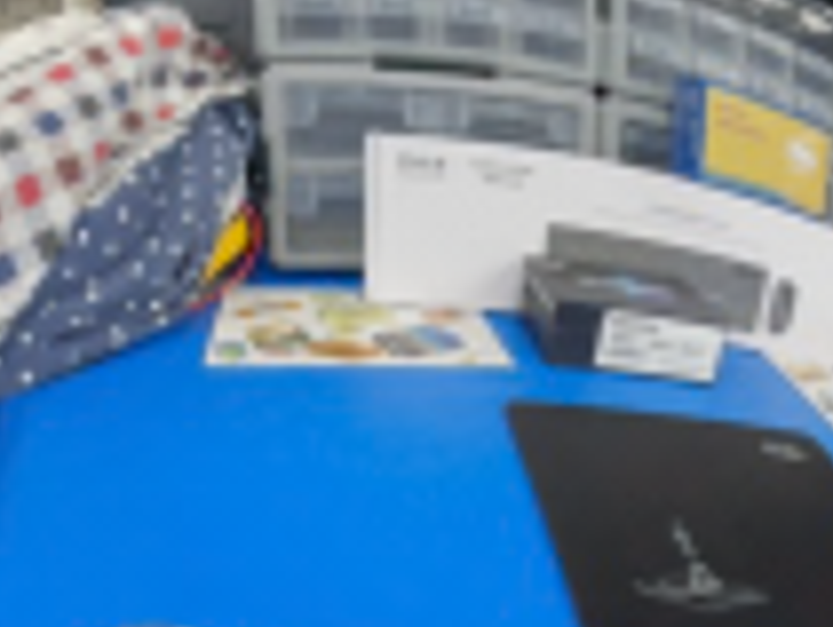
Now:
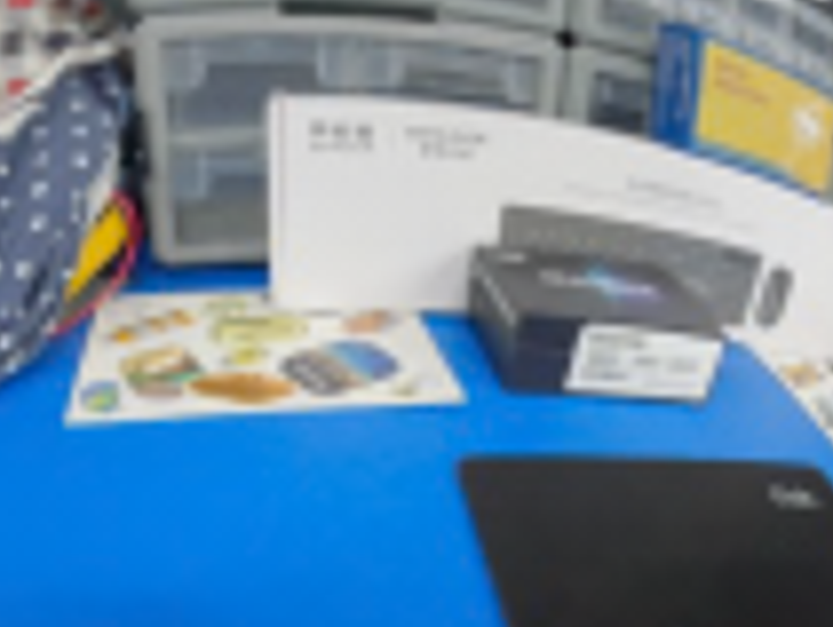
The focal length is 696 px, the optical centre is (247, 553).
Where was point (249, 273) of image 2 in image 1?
[347, 278]
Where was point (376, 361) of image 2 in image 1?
[446, 339]
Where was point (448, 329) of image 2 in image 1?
[505, 324]
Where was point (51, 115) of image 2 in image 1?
[195, 136]
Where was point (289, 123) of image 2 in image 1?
[382, 155]
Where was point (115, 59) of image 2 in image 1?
[244, 97]
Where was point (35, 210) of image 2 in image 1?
[185, 206]
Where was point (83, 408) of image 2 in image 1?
[217, 356]
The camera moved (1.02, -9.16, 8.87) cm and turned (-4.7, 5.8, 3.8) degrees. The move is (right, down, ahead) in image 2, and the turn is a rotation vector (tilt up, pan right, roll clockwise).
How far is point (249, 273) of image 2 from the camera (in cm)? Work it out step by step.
Same point in image 1: (347, 278)
Lens distortion: too large to triangulate
Depth ~ 47.4 cm
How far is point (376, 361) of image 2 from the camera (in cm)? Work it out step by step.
Same point in image 1: (446, 339)
Lens distortion: too large to triangulate
Depth ~ 38.6 cm
